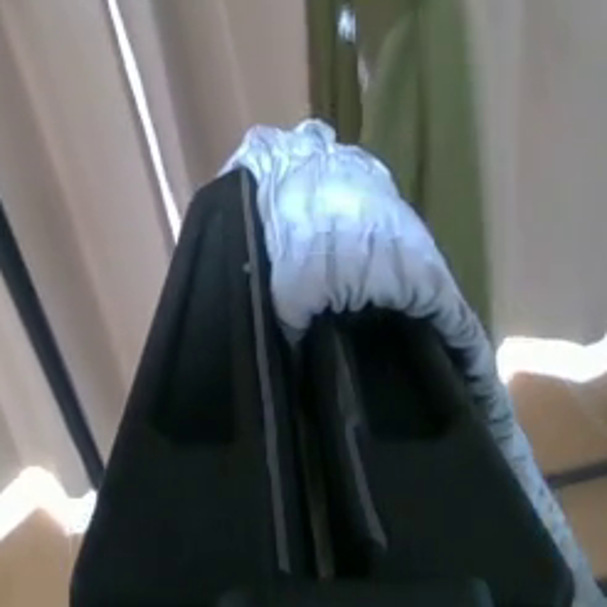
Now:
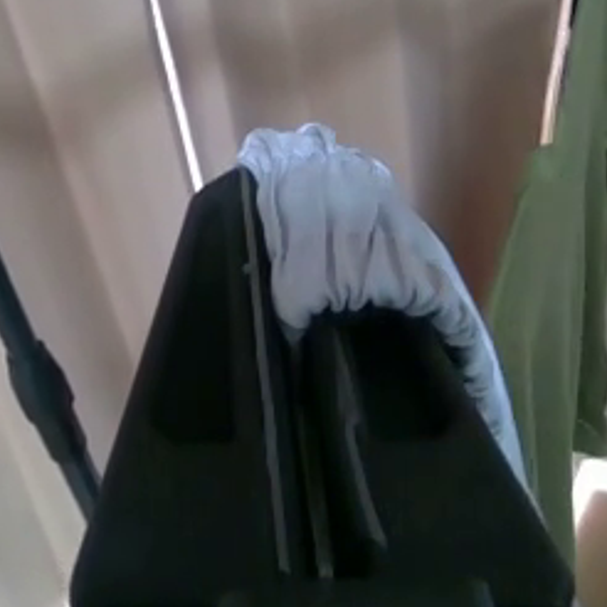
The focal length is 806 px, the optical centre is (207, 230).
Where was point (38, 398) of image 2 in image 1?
out of view
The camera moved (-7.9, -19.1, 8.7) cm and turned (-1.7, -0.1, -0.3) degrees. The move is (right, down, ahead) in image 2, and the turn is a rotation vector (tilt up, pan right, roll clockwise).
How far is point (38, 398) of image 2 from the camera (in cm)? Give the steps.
Same point in image 1: out of view, so can't triangulate
Estimated depth ~ 49.8 cm
